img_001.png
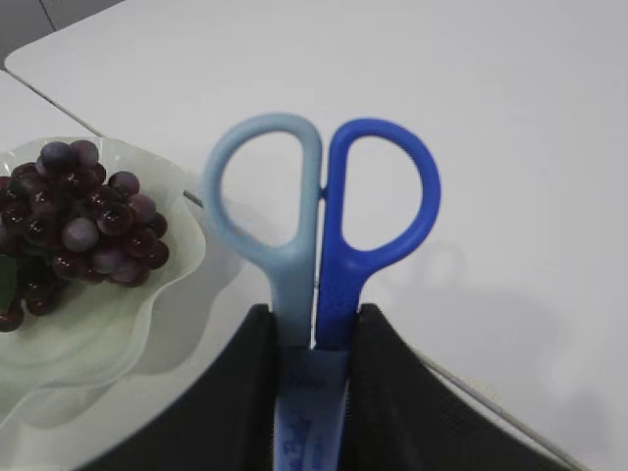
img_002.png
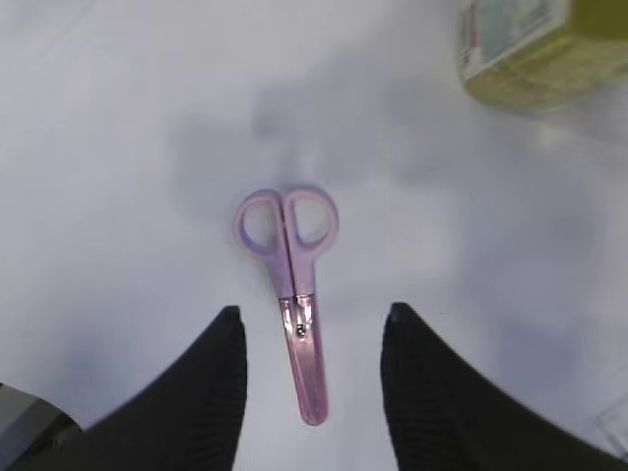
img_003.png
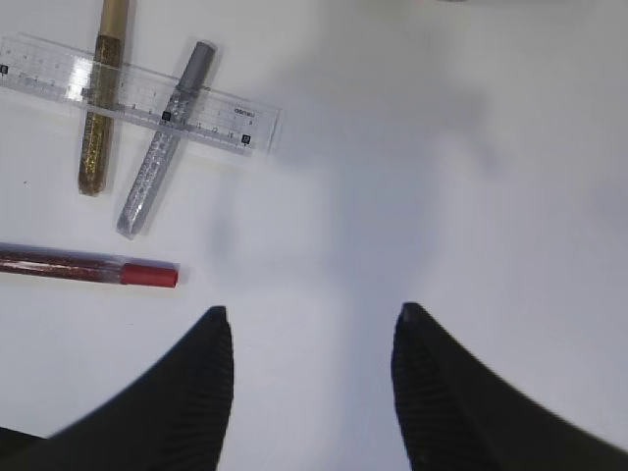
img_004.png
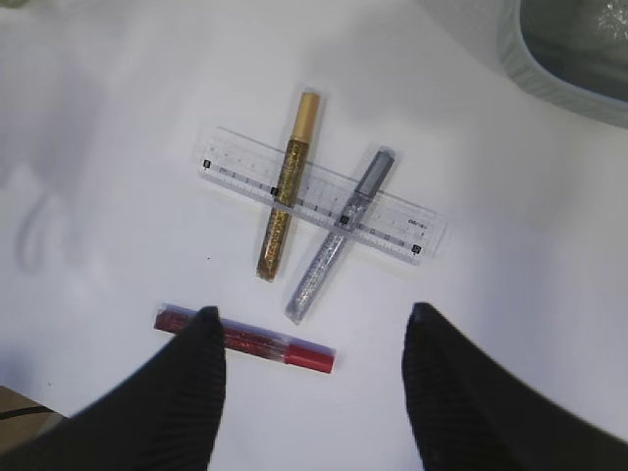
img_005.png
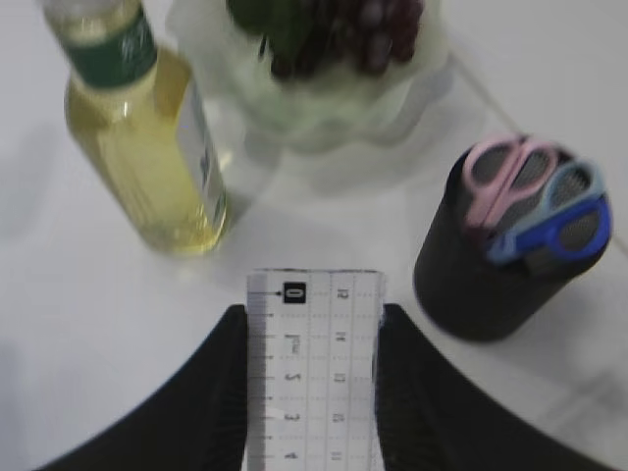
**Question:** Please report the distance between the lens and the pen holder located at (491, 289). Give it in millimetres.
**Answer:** 247

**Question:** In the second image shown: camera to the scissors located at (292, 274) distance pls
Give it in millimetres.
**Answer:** 252

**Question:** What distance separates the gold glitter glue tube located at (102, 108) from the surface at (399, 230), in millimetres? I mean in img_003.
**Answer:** 203

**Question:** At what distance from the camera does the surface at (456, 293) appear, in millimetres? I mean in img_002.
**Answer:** 247

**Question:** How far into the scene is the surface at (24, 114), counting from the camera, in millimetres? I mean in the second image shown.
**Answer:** 262

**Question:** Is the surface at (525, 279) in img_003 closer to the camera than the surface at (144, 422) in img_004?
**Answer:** no

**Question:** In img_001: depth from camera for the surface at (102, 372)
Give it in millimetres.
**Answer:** 272

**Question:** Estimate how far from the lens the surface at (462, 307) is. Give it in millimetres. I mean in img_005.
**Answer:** 281

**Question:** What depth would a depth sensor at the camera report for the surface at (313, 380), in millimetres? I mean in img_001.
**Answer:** 111

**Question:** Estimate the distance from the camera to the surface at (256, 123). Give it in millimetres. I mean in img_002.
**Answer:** 249

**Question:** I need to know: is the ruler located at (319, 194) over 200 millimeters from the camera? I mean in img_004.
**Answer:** yes

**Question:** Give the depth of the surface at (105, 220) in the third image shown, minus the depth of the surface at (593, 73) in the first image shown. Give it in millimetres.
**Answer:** -130

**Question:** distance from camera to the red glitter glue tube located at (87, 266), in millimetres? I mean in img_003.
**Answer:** 305

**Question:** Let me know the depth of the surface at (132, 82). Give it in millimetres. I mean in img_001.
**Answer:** 491

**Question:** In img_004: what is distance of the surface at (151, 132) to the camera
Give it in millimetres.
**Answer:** 345

